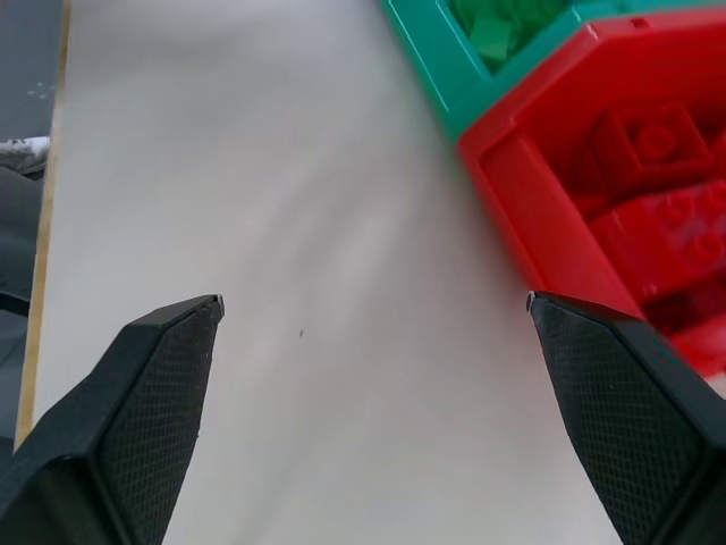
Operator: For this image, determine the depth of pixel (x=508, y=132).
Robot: Its depth is about 171 mm.
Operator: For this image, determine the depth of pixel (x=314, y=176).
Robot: Its depth is about 216 mm.
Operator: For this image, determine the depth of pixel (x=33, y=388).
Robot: Its depth is about 159 mm.
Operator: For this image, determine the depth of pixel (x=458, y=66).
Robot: Its depth is about 202 mm.
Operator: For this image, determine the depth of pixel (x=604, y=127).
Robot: Its depth is about 181 mm.
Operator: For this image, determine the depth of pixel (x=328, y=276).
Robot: Its depth is about 190 mm.
